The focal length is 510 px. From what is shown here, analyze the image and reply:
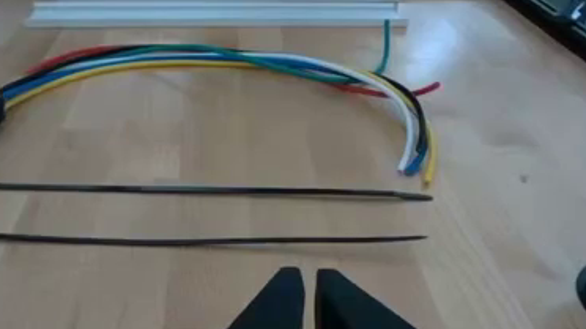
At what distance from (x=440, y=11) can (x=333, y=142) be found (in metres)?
0.34

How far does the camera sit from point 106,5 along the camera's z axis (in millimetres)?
543

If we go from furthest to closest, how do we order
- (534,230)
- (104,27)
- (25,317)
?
(104,27) > (534,230) > (25,317)

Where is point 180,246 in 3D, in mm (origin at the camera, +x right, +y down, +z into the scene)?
(-61, 44, 270)

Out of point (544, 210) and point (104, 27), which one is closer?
point (544, 210)

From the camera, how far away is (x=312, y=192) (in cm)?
32.1

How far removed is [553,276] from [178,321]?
0.20 metres

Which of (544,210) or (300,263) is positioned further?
(544,210)

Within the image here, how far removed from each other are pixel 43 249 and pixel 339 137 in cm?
21.3

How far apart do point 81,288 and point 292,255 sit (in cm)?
10.9

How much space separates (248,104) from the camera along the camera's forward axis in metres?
0.40

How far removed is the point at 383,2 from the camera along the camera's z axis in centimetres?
61.5

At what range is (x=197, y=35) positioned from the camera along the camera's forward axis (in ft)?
1.67

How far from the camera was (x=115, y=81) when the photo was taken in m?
0.41

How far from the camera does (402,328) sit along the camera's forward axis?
76 mm

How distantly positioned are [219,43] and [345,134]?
18.6 cm

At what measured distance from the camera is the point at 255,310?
3.22 inches

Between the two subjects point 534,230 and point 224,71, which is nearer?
point 534,230

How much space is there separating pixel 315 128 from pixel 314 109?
1.05 inches

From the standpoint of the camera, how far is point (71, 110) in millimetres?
371

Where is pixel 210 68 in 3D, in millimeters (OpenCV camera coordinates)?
(-73, -83, 450)

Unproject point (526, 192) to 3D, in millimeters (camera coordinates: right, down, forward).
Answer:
(155, 19, 350)

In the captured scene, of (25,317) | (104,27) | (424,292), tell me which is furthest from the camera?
(104,27)
